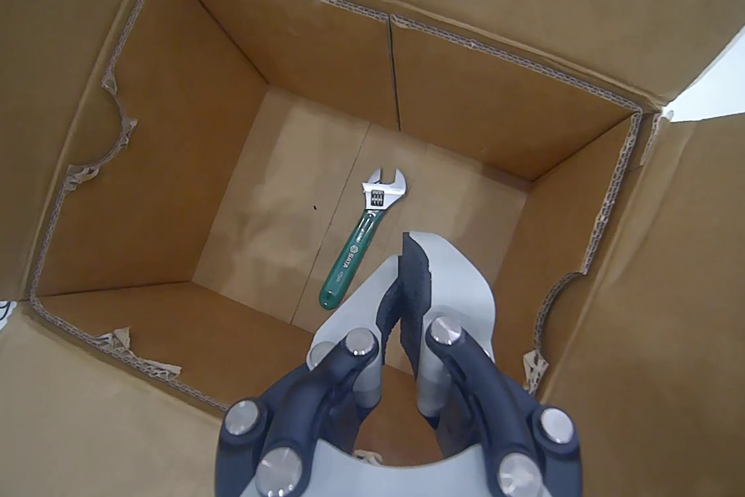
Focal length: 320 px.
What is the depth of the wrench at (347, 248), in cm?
31.3
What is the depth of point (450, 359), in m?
0.07
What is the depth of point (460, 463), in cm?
6.0
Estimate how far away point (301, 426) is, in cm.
6.4
